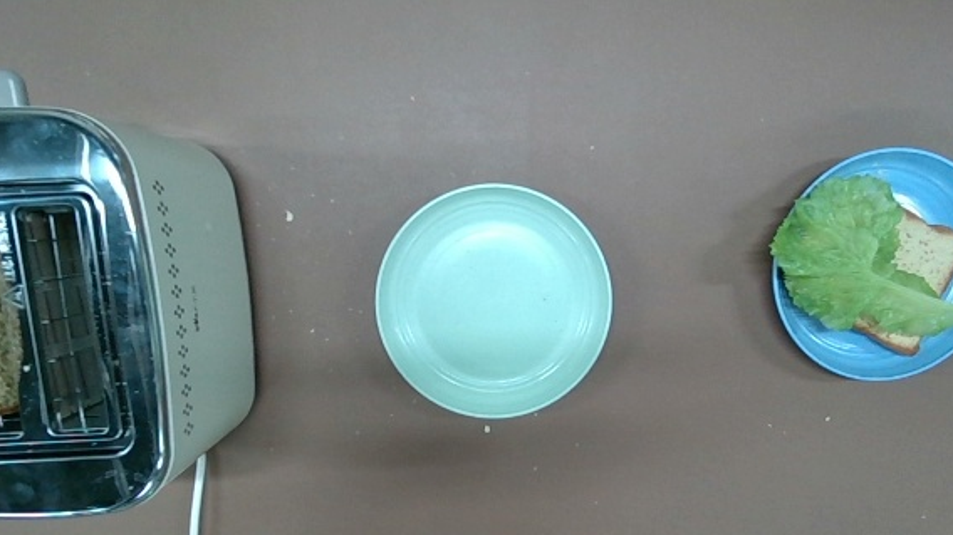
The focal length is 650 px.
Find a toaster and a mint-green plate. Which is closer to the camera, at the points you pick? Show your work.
Toaster: at (111, 220), depth ≈ 37.6 cm
Mint-green plate: at (495, 294), depth ≈ 56.7 cm
Comparison: 37.6 < 56.7
Answer: toaster
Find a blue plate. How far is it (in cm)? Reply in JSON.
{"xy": [935, 186], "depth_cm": 55.7}
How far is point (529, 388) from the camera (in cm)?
57.5
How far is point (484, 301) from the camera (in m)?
0.568
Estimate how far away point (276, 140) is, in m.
0.548
